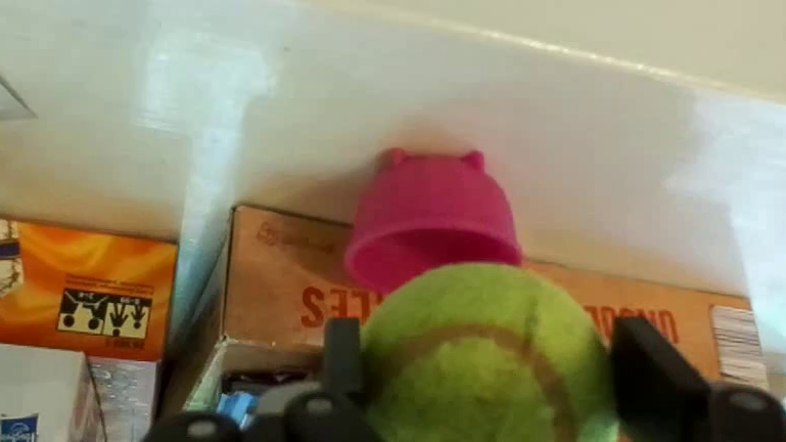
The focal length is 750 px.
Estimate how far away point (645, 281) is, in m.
0.34
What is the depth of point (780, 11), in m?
0.23
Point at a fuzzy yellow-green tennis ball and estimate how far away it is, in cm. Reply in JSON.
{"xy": [483, 349], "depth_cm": 14.9}
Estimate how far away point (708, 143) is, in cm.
24.1
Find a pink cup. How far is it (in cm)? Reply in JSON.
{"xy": [433, 219], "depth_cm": 22.2}
